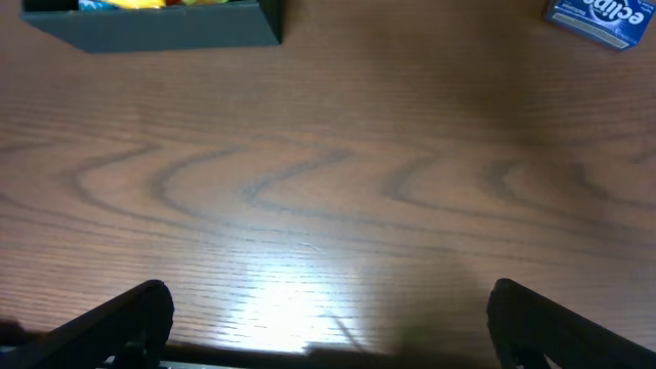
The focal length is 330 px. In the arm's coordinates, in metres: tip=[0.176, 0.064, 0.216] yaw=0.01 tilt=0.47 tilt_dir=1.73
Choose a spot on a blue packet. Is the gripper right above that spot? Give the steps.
Blue packet: pixel (611, 21)
Spot straight below the gripper: (343, 228)
Offset right in the image ≈ 0.230 m
Offset up in the image ≈ 0.183 m
Image right, in the arm's axes = (cos(yaw), sin(yaw)) = (cos(0.01), sin(0.01)) = (1.000, 0.010)
Image up, in the arm's axes = (-sin(yaw), cos(yaw)) = (-0.010, 1.000)
Move = offset right × image right + offset up × image up = 0.230 × (1.000, 0.010) + 0.183 × (-0.010, 1.000) = (0.228, 0.185) m
Goal = tip + move = (0.176, 0.064) + (0.228, 0.185) = (0.404, 0.249) m
Distance to move = √(0.228² + 0.185²) = 0.294 m
Lined up (within 0.02 m)? 0.294 ≥ 0.02, so no
